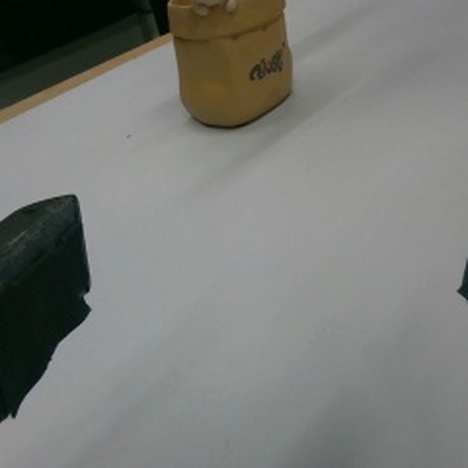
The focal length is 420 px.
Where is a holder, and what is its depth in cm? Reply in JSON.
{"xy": [233, 59], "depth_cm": 26.3}
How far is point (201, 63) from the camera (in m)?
0.27
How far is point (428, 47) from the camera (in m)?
0.34
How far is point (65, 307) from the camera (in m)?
0.09
